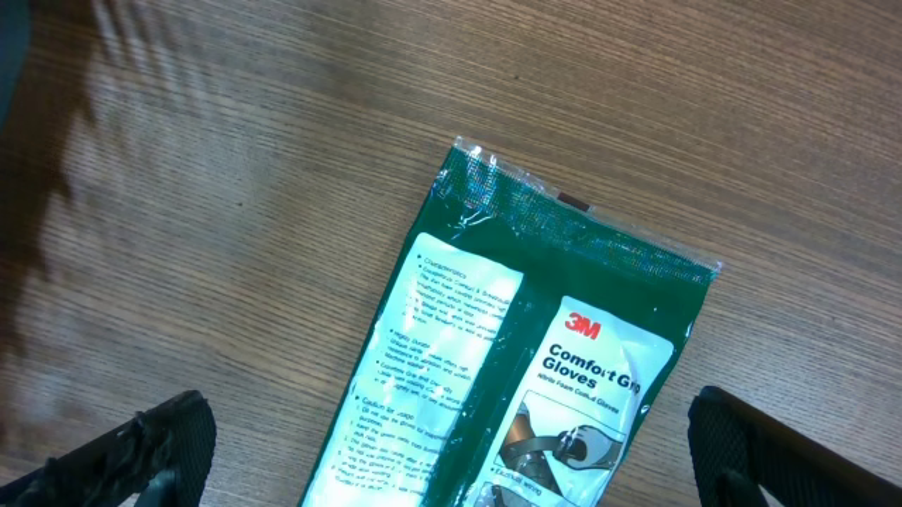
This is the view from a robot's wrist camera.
(1) Along the gripper's pointing direction, how far is the fingertip plane from the green package? Round it.
Solution: 11 cm
(2) Do we move right or left to line up with the green package?
Solution: right
